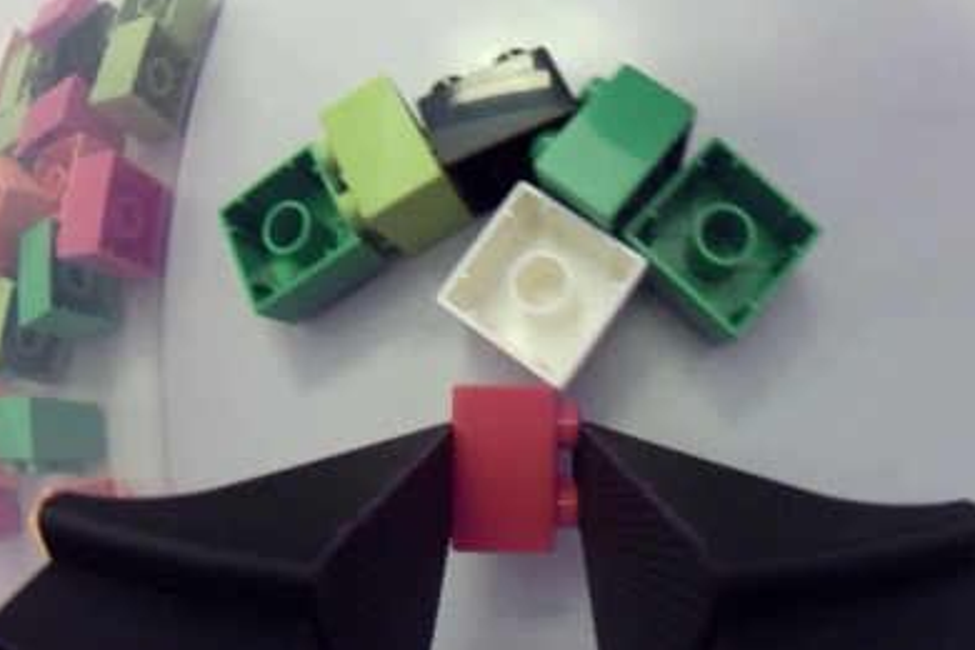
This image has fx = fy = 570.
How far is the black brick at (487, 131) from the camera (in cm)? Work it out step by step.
True size ≈ 3.1 cm
Edge pixels: (441, 161), (564, 83)
Size in pixels = √((564 - 441)² + (161 - 83)²) = 146 px
Distance from the camera = focal length · true size / size in pixels = 570 · 3.1 / 146 = 12.1 cm
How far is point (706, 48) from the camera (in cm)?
14.5
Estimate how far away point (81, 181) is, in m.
0.113
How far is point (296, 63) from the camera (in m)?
0.166
